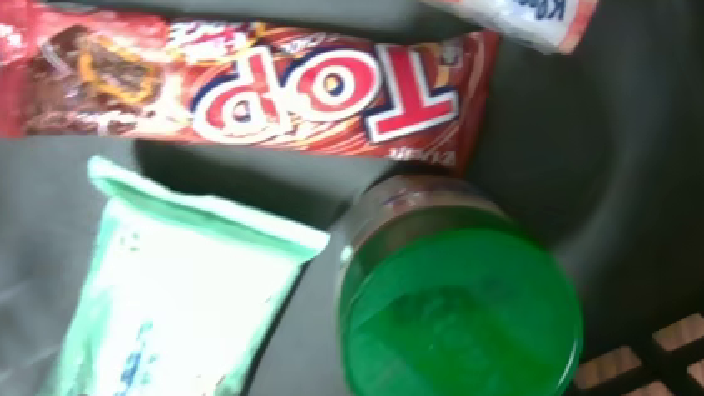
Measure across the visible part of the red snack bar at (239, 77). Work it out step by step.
Physical size ≈ 4.2 cm
Edges: (235, 143), (243, 22)
Apparent size = sqrt((243 - 235)^2 + (143 - 22)^2) = 121 px
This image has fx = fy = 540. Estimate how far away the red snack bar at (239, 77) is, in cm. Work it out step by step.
Depth = focal length * physical size / apparent size = 540 * 4.2 / 121 = 18.7 cm
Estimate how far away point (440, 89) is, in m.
0.186
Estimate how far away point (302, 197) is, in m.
0.215
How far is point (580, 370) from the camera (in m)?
0.222
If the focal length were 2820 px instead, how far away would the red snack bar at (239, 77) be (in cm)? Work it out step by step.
Depth = focal length * physical size / apparent size = 2820 * 4.2 / 121 = 97.9 cm
